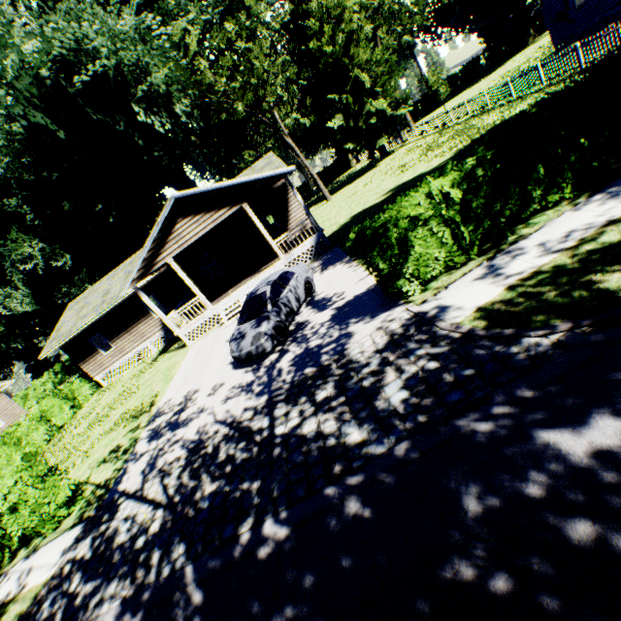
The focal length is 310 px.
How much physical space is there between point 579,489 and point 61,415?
1050 inches

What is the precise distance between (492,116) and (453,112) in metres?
8.57

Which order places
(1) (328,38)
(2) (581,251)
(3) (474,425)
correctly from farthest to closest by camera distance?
(1) (328,38)
(2) (581,251)
(3) (474,425)

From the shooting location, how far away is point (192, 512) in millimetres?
6039

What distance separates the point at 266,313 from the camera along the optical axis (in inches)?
405

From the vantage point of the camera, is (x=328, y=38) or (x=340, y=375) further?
(x=328, y=38)

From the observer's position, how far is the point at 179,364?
16.2 m

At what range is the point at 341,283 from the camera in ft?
38.3

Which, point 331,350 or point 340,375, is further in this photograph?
point 331,350

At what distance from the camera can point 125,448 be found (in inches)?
437

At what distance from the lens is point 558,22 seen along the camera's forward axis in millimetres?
22062

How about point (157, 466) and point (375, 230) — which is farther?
point (157, 466)

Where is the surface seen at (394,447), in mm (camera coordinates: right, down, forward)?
(1242, 2031, 4594)

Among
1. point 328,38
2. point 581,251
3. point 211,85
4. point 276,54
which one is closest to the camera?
point 581,251

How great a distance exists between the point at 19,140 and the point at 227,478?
37.2 meters

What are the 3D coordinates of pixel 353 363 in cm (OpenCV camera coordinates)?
(97, 119, 696)

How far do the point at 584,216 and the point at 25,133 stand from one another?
3891cm

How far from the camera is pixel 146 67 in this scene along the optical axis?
25.1 m

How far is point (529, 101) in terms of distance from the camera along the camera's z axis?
17.5 metres

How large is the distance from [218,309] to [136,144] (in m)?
22.3

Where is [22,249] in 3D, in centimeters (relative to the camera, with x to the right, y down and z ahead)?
(-2746, -579, 2964)

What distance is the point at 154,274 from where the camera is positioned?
2031 centimetres

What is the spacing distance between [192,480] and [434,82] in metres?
47.0
